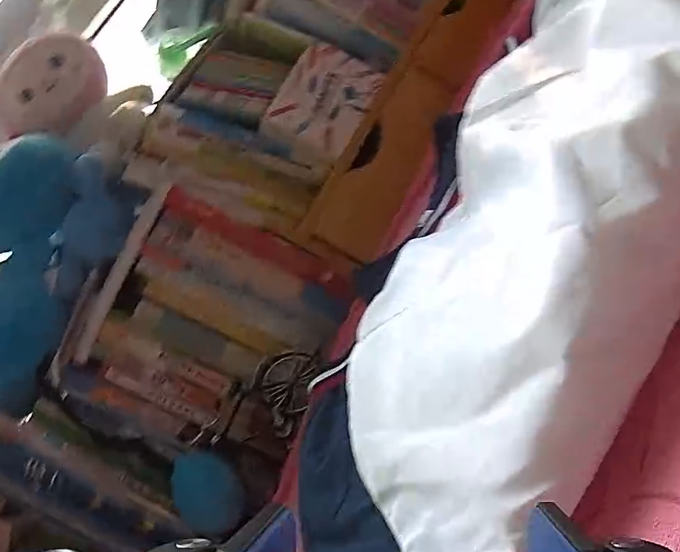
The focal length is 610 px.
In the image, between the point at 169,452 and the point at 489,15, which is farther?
the point at 489,15

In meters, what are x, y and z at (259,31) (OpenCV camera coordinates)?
(-0.104, -0.303, 0.715)

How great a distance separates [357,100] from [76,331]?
385 mm

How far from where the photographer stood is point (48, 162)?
23.58 inches

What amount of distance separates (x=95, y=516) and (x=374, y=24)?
62.3 cm

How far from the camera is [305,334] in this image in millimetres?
652

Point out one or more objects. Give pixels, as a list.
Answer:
- jacket (565, 233)

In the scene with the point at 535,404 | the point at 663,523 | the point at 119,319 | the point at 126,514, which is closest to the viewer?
the point at 663,523

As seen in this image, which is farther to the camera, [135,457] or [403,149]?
[403,149]

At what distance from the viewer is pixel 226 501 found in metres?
0.526

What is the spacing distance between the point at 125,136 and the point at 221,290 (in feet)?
0.743

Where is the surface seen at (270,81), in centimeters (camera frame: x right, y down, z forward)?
(-8.7, -23.7, 72.0)

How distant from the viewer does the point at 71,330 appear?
0.580 meters

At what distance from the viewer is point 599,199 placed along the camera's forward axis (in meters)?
0.200

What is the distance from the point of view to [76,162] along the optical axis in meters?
0.610

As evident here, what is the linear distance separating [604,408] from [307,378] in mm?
438

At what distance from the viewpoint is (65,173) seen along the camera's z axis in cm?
60.8

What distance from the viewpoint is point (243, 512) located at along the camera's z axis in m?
0.537
